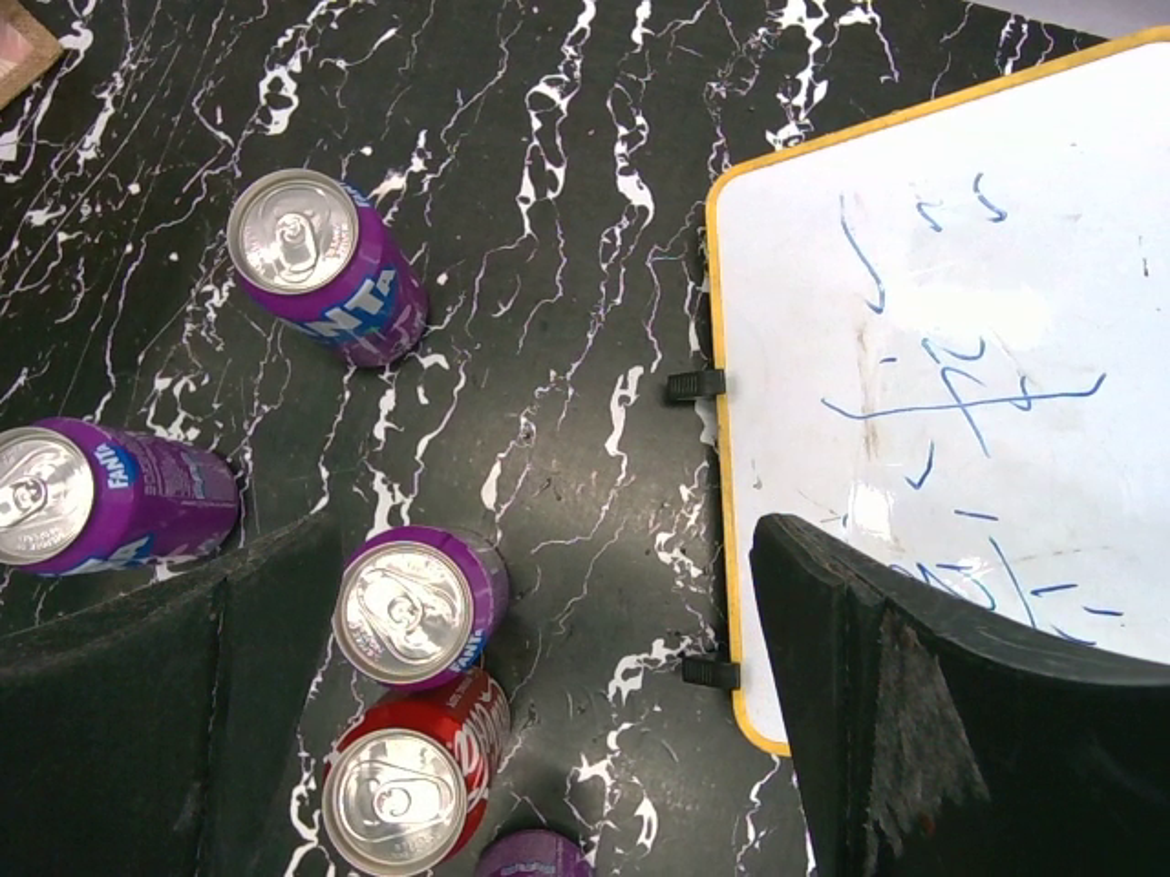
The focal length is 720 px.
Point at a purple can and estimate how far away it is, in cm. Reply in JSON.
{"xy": [315, 251], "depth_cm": 29.2}
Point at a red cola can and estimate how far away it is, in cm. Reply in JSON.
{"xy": [412, 768], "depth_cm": 26.8}
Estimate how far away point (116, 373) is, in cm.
40.1
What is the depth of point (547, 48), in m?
0.43
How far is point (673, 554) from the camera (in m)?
0.39
